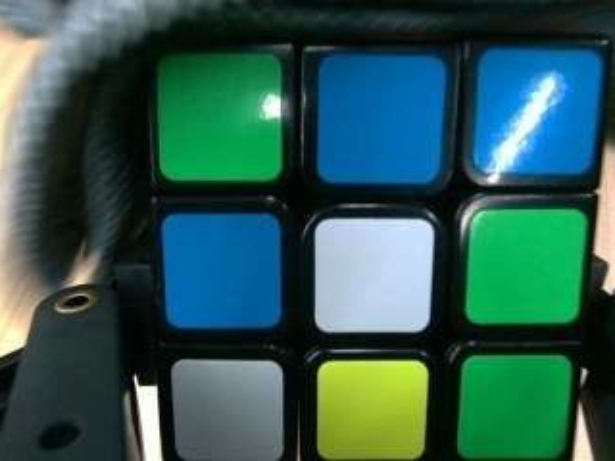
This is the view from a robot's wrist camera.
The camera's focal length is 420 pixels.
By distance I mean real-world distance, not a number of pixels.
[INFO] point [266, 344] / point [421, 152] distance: 4.0 cm.
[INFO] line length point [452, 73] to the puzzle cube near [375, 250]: 2.9 cm.
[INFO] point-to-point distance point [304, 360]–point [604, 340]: 5.1 cm.
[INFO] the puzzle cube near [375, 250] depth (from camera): 6.7 cm.
